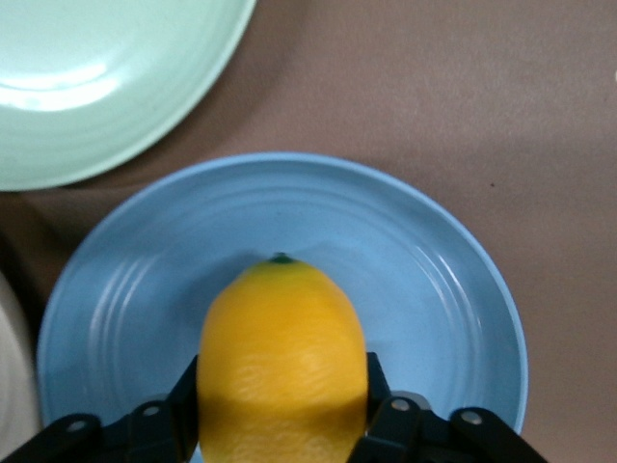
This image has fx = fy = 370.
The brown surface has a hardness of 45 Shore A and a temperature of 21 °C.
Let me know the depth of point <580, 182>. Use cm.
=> 15.9 cm
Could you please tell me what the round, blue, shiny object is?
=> It is a blue plate.
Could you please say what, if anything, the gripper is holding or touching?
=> The gripper appears to be holding a yellow lemon.
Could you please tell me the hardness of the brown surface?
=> 45 Shore A
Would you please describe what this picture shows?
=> A black gripper is around a yellow lemon above a blue plate, with a pale green plate and part of a whitish object nearby on a brown surface.
